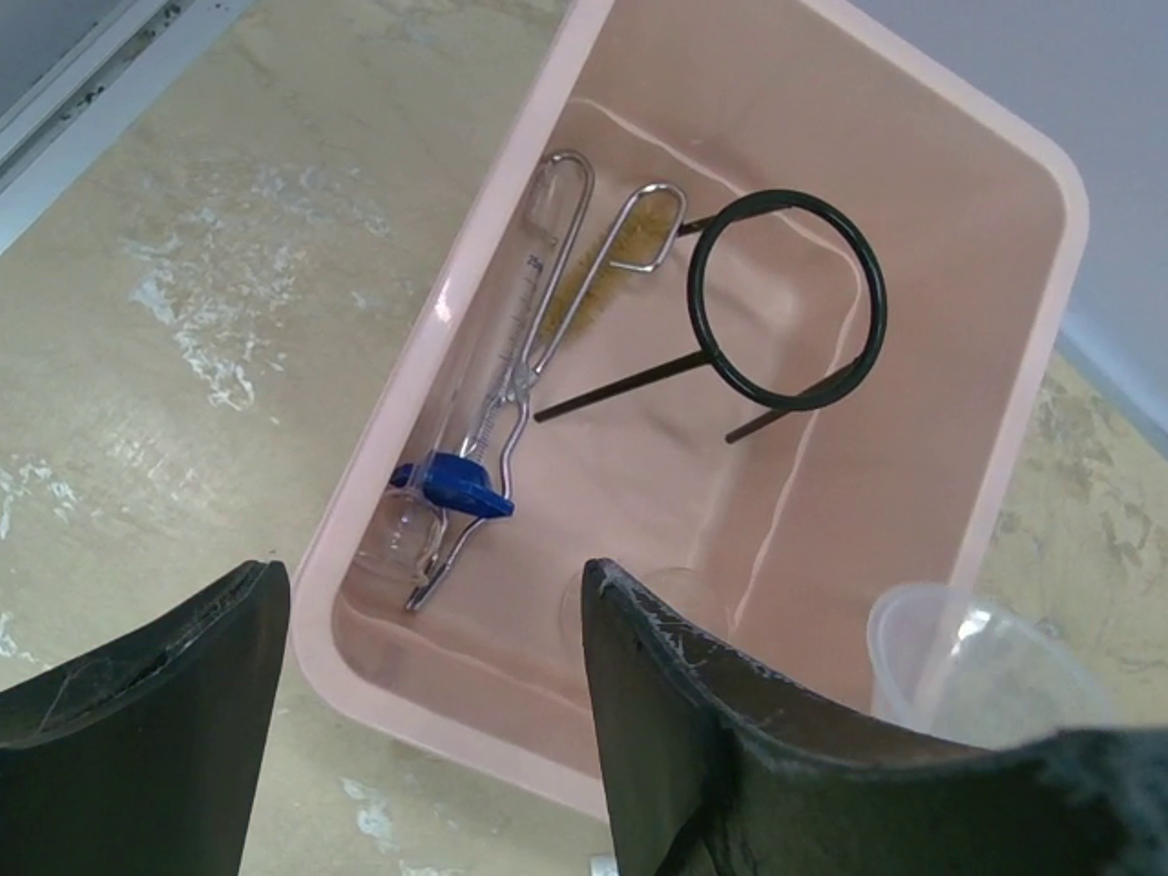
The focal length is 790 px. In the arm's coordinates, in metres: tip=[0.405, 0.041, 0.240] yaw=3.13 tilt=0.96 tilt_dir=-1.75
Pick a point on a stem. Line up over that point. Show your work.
Stem: at (783, 302)
Spot straight below the gripper: (339, 551)
Gap right in the image ~ 0.235 m
Gap up in the image ~ 0.134 m
Image right, in the arm's axes = (cos(yaw), sin(yaw)) = (cos(3.13), sin(3.13)) = (-1.000, 0.012)
Image up, in the arm's axes = (-sin(yaw), cos(yaw)) = (-0.012, -1.000)
Move = gap right * image right + gap up * image up = 0.235 * (-1.000, 0.012) + 0.134 * (-0.012, -1.000) = (-0.237, -0.131) m
Target = tip + move = (0.405, 0.041) + (-0.237, -0.131) = (0.168, -0.090) m
Length of the move = sqrt((-0.237)**2 + (-0.131)**2) = 0.271 m
Lined up already (within 0.02 m)? 0.271 >= 0.02, so no
